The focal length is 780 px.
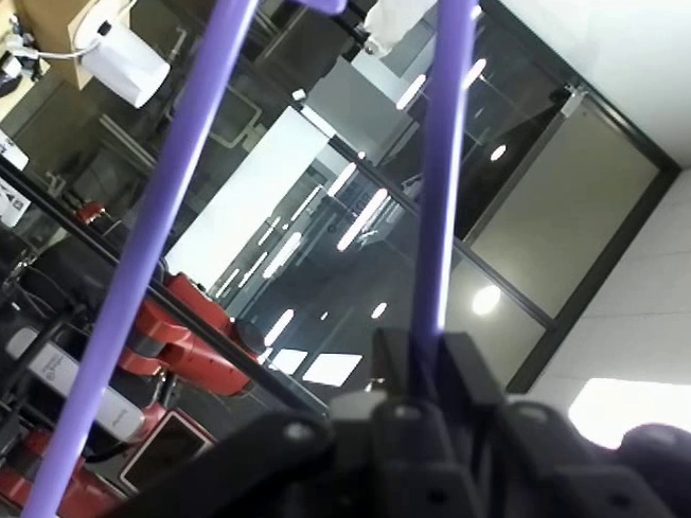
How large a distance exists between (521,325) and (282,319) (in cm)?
122.5

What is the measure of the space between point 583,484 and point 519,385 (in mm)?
3401

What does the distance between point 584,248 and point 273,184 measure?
1.45 metres

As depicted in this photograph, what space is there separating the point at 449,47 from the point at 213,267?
117.78 inches

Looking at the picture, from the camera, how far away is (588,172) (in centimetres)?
367.6

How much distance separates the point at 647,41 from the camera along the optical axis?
10.056 ft

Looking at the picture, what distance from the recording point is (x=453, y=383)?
15.1 cm

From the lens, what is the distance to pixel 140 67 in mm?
1749

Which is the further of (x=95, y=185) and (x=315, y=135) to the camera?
(x=95, y=185)

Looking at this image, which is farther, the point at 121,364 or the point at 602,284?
the point at 602,284

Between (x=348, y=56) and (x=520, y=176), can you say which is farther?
(x=348, y=56)

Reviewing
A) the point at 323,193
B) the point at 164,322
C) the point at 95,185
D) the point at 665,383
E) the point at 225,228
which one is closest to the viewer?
the point at 164,322

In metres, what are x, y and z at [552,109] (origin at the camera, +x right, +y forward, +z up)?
(0.957, 3.748, 0.692)

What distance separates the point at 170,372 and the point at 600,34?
7.073ft

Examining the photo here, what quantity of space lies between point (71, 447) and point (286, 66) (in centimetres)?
428.0

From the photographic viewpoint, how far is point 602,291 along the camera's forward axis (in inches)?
135.24

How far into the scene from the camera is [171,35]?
4467 millimetres

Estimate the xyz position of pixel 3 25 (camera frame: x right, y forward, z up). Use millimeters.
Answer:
(-708, 1584, 483)

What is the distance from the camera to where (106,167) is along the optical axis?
15.164ft

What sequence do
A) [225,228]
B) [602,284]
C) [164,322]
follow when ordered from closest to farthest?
[164,322], [225,228], [602,284]

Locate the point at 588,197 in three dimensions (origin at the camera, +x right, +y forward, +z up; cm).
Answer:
(109.7, 364.9, 27.5)

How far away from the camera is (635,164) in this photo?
3.67 m

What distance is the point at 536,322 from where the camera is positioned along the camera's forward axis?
351.0cm
